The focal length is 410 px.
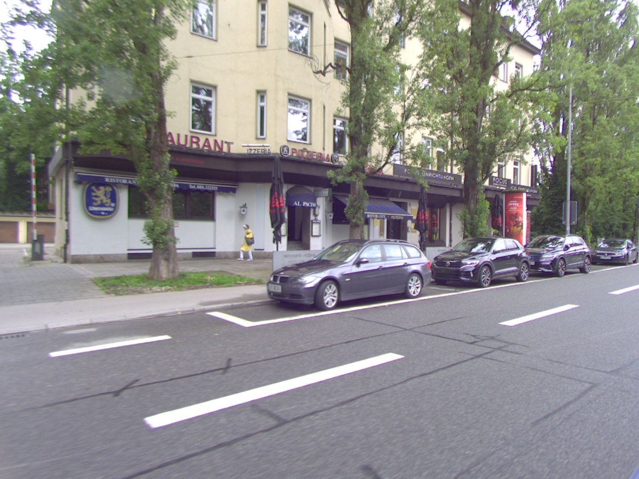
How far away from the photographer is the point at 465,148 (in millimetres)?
19178

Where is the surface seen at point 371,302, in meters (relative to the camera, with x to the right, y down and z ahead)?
(1.22, 1.40, 9.52)

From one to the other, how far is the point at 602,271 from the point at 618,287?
239 inches

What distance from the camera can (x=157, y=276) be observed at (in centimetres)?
1193

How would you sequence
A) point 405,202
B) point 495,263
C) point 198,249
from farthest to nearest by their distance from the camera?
point 405,202 → point 198,249 → point 495,263

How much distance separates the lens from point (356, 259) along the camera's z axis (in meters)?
9.15

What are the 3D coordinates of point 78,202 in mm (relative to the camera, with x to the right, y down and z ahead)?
(-9310, -1399, 16516)

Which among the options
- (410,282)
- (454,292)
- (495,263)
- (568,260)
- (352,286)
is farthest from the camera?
(568,260)

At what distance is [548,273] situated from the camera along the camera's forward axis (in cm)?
1663

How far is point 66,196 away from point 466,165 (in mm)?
17692

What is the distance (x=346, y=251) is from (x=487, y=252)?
16.1ft

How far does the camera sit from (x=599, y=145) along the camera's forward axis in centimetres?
3002

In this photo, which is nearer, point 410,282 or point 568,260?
point 410,282

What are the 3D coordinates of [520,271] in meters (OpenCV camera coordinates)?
(6.89, 1.04, 13.79)

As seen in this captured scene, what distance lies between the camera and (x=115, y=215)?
17.3 meters

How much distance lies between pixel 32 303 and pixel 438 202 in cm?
2544

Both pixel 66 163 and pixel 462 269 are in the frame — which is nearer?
pixel 462 269

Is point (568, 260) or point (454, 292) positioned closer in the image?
point (454, 292)

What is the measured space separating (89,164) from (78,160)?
38 cm

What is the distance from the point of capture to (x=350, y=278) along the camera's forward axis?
8894 mm

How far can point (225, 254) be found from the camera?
2005 cm

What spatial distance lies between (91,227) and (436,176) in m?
20.3

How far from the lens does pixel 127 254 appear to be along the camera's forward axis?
17611 millimetres
